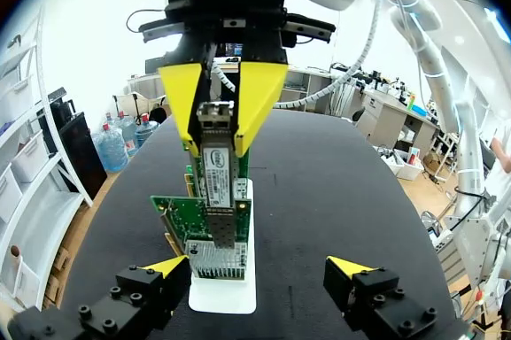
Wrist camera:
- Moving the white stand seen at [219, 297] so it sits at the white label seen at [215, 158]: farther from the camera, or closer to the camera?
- closer
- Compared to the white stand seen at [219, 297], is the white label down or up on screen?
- up
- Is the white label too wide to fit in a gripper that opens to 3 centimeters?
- no
